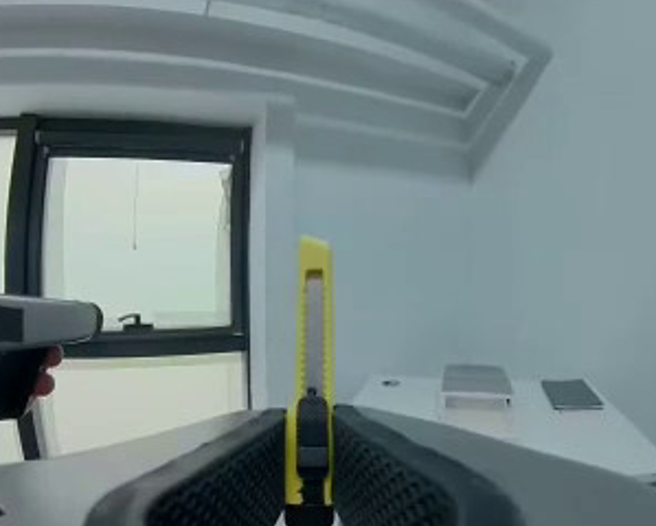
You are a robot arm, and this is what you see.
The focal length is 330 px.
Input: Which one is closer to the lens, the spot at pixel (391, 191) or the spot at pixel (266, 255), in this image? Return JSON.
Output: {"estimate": "spot at pixel (266, 255)"}
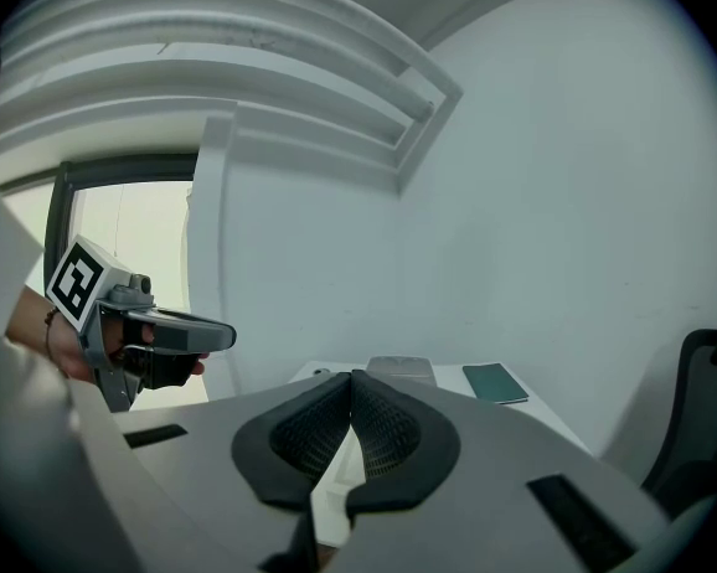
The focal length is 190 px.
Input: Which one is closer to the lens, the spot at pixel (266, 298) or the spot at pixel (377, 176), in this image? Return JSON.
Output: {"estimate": "spot at pixel (266, 298)"}
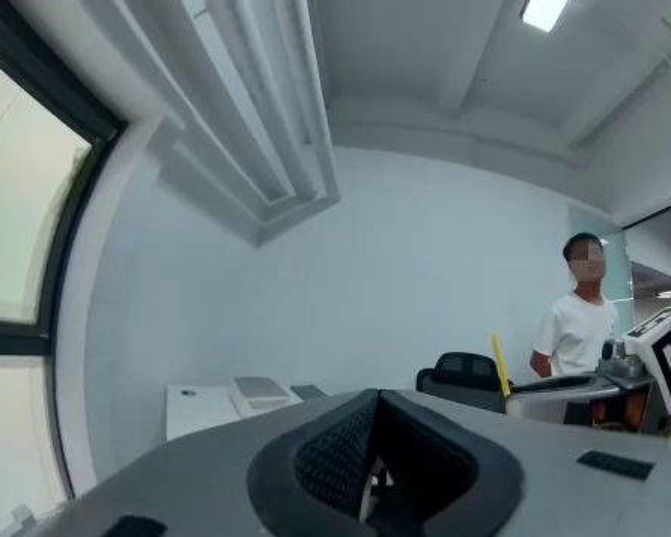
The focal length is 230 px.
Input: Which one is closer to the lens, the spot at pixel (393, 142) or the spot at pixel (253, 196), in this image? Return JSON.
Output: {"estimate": "spot at pixel (253, 196)"}
